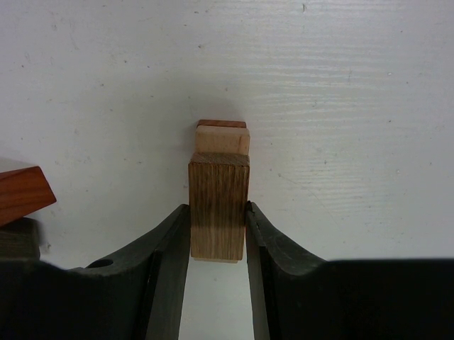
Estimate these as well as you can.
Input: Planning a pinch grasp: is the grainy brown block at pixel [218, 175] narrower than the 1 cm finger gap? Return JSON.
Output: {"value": false}
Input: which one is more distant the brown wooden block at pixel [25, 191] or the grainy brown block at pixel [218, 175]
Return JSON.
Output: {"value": "brown wooden block"}
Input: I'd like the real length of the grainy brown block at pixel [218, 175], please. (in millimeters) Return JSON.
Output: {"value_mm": 58}
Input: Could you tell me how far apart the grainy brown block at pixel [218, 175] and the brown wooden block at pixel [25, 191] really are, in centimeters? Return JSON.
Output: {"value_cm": 14.5}
